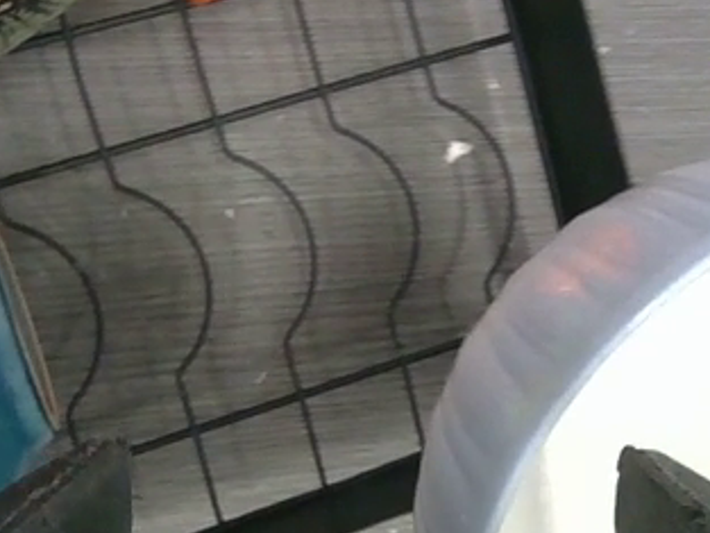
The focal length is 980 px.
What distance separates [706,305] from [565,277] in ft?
0.19

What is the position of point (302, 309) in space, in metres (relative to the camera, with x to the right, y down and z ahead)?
(-0.017, 0.015, 0.332)

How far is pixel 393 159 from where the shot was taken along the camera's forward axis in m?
0.34

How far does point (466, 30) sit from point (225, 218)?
10.8 cm

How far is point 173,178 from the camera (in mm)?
329

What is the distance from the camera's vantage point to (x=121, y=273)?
0.32 m

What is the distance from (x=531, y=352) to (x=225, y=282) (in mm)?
211

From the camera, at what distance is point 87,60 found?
32.1 centimetres

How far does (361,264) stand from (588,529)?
0.555ft

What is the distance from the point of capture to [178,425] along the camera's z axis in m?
0.32

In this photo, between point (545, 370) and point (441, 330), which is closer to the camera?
point (545, 370)

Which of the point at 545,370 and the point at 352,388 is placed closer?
the point at 545,370

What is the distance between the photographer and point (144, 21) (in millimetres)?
325

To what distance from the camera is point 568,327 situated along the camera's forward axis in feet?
0.41

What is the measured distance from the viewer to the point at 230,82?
333 mm

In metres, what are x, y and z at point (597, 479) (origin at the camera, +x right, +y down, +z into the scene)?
(0.047, 0.041, 0.184)

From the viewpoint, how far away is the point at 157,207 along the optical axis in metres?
0.32

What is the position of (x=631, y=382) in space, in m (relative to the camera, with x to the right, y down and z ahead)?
(0.052, 0.022, 0.182)

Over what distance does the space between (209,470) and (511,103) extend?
16.6 centimetres

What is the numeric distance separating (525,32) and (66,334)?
178mm
